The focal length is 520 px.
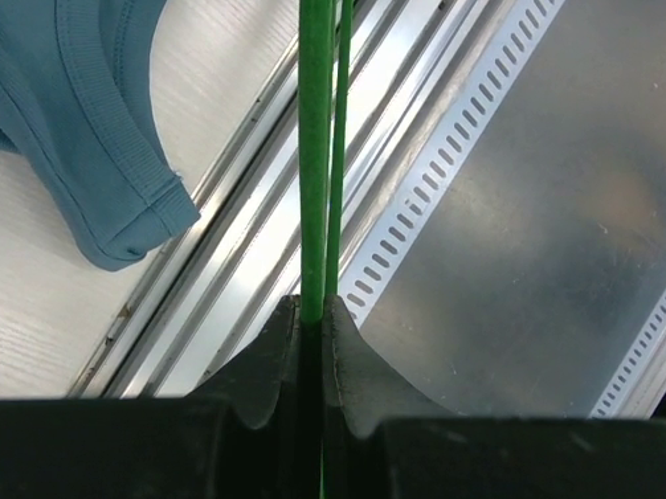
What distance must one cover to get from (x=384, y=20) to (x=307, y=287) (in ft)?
0.842

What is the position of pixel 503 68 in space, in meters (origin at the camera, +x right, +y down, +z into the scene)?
(0.124, -0.132, 0.379)

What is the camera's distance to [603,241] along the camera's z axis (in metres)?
0.498

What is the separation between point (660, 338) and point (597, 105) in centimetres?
31.8

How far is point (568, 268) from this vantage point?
0.483 m

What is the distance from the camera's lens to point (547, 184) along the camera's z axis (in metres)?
0.437

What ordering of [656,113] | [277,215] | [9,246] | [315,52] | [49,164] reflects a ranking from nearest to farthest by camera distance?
[315,52], [49,164], [9,246], [277,215], [656,113]

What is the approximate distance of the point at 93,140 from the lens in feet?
0.773

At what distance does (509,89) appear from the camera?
0.387 meters

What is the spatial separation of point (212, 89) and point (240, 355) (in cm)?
21.9

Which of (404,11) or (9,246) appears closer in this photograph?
(9,246)

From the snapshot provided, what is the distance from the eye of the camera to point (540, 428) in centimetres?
3.3

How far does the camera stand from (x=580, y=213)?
470mm

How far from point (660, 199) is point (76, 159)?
53.5cm

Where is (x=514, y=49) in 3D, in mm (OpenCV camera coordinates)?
(132, -146, 379)

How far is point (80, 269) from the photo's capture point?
0.892 ft

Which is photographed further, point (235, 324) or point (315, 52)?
point (235, 324)

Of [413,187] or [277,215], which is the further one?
[413,187]

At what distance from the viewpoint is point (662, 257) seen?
0.562 metres

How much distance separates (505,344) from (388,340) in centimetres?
13.1

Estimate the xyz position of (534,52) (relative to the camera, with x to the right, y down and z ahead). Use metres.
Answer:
(0.150, -0.148, 0.389)

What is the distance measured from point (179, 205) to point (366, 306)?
0.168 m

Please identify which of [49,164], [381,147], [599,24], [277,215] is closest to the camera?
[49,164]
